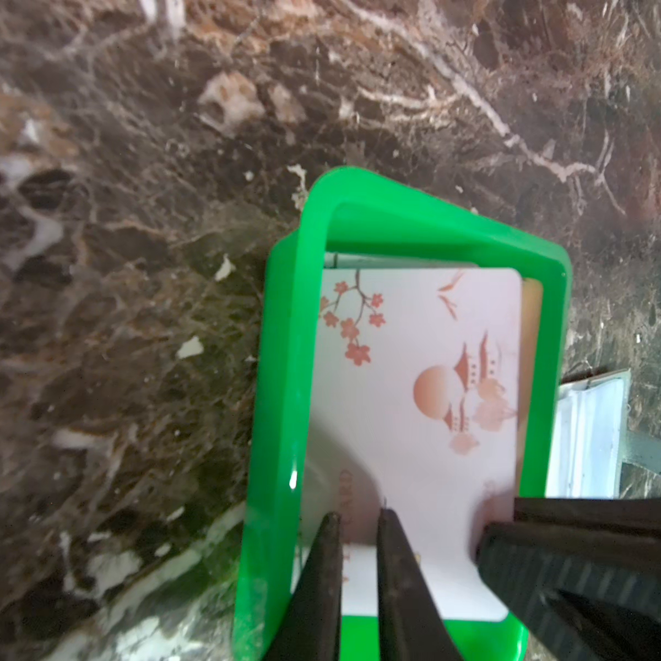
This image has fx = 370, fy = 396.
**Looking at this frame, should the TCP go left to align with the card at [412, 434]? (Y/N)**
N

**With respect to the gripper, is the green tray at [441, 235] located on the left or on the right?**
Right

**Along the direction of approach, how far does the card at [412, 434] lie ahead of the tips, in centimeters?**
Around 1.1cm

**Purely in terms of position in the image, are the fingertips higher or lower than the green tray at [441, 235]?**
Lower

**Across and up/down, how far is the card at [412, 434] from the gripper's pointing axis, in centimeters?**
Right: 1.5cm, then up: 2.1cm

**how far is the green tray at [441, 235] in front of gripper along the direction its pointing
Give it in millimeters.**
Around 29mm

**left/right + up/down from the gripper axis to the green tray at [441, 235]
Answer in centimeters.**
Right: 2.2cm, then up: 6.4cm

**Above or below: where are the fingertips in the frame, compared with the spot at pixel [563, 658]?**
Above

